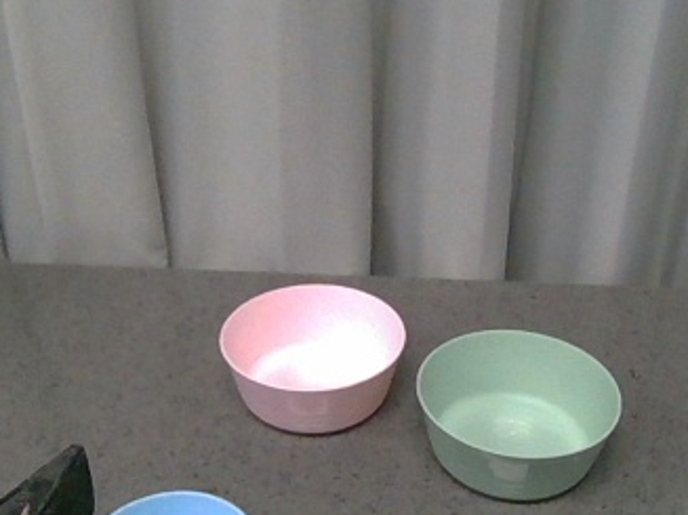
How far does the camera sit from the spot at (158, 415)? approx. 54.3 cm
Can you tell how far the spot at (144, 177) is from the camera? approx. 68.1 cm
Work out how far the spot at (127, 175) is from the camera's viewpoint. approx. 67.5 cm
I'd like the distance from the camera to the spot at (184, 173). approx. 68.2 cm
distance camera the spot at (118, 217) approx. 69.5 cm
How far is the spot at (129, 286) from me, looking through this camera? approx. 68.3 cm
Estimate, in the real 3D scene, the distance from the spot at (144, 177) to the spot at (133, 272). approx. 8.2 cm
